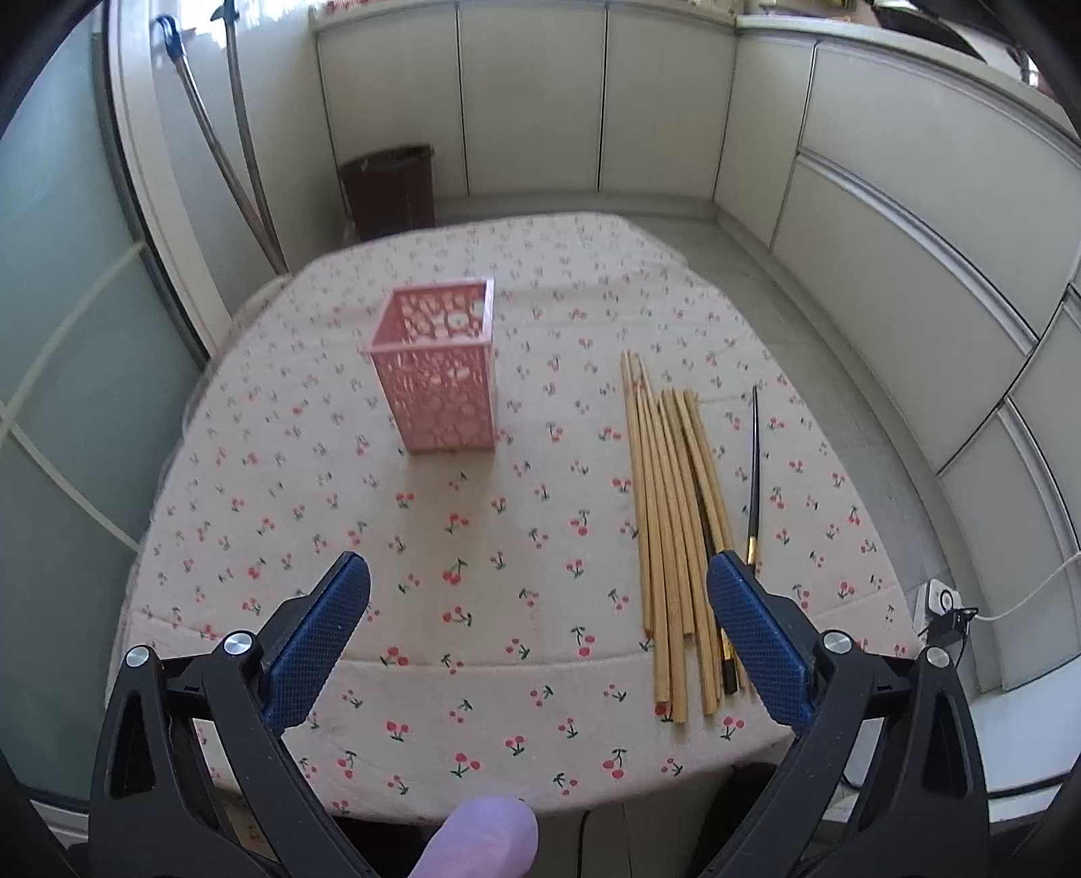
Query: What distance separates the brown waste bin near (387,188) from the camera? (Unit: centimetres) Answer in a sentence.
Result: From the viewpoint of this photo, the brown waste bin near (387,188) is 80.8 centimetres away.
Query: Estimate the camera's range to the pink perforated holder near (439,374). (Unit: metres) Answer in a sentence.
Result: From the lens, the pink perforated holder near (439,374) is about 0.241 metres away.
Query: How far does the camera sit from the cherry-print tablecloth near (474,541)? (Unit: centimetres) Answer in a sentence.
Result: Looking through the camera, the cherry-print tablecloth near (474,541) is about 25.8 centimetres away.
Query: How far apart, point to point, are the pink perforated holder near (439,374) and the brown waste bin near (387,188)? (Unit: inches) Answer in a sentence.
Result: From the pink perforated holder near (439,374) to the brown waste bin near (387,188) it is 33.6 inches.
